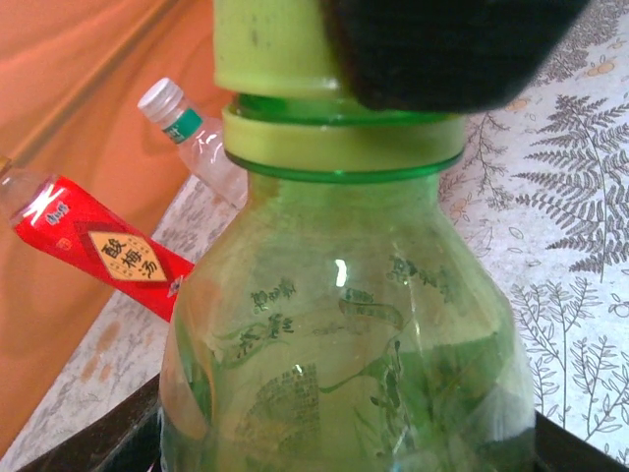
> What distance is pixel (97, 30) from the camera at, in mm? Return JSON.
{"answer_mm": 555}
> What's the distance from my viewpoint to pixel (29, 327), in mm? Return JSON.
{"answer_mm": 498}
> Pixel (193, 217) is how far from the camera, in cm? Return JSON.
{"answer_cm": 52.8}
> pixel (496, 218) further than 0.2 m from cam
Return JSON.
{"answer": true}
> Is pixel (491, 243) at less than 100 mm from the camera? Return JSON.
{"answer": false}
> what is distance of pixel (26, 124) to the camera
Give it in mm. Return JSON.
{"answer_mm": 493}
